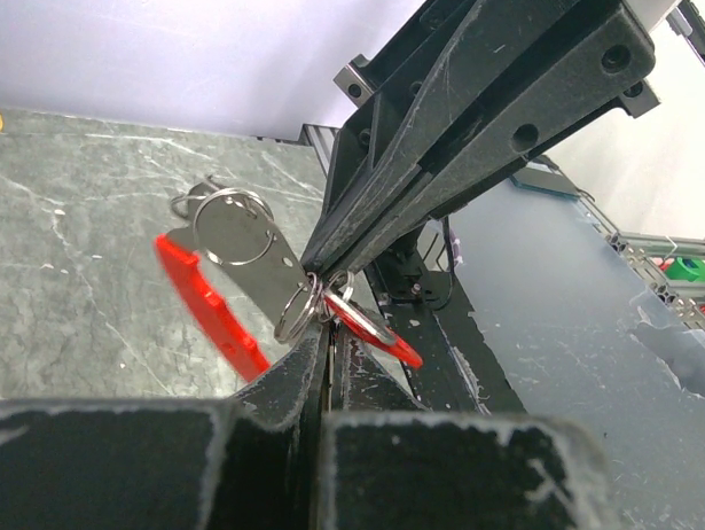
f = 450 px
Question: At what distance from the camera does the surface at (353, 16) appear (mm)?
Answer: ~656 mm.

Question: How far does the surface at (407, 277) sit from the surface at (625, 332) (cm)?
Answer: ~32.5 cm.

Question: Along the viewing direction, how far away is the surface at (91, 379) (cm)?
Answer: ~34.5 cm.

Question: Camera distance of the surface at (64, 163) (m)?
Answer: ~0.512 m.

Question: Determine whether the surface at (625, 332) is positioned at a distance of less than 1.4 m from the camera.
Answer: Yes.

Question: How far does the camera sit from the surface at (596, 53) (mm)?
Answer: ~128 mm.

